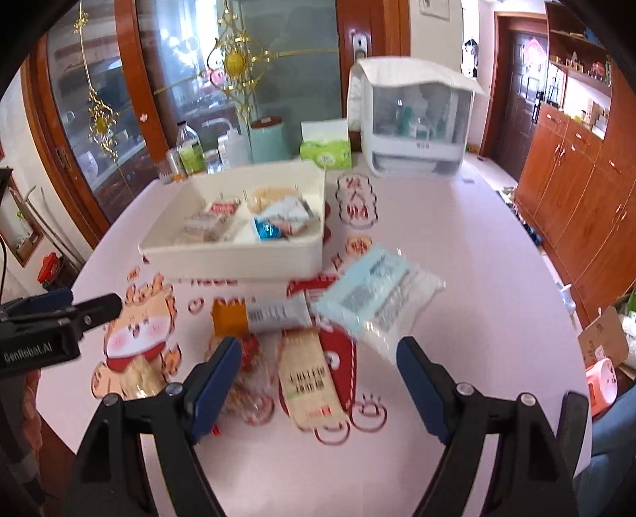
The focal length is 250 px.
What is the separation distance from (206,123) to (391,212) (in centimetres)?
63.7

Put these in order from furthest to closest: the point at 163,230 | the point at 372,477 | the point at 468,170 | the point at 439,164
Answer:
the point at 468,170, the point at 439,164, the point at 163,230, the point at 372,477

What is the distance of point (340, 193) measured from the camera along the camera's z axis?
0.518 metres

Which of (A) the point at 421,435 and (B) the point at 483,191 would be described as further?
(B) the point at 483,191

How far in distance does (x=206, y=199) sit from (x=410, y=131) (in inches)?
19.70

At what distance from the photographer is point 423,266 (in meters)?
0.371

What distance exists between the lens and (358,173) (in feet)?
1.887

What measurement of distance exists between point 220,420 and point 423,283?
0.316 m

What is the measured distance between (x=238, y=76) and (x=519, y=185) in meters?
2.278

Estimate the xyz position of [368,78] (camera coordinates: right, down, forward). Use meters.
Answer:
(0.097, -0.378, 0.353)

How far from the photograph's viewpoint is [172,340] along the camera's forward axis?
0.313 m

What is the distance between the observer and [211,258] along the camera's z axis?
1.084ft

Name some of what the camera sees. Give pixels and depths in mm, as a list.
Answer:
- tissue box (326, 153): 562 mm
- cup sterilizer cabinet (413, 119): 437 mm
- table (456, 247): 393 mm
- loose snacks (301, 358): 278 mm

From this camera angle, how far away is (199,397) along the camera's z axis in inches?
2.69

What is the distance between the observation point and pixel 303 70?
50.5cm

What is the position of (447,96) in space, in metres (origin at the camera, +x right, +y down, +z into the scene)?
(0.284, -0.390, 0.373)

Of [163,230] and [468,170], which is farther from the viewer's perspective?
[468,170]

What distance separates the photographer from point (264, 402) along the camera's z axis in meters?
0.256
